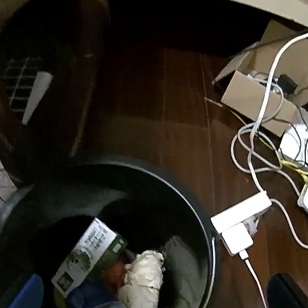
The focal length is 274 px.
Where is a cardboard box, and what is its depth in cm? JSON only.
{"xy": [247, 97], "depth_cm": 66.6}
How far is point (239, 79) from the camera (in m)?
0.648
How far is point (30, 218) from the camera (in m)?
0.313
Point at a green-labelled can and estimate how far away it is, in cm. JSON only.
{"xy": [90, 250], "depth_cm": 40.3}
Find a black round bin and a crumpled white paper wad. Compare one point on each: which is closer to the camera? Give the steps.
Black round bin: at (198, 217), depth ≈ 29.7 cm
Crumpled white paper wad: at (143, 283), depth ≈ 39.9 cm
Comparison: 29.7 < 39.9
Closer to the camera: black round bin
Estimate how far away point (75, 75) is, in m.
0.597
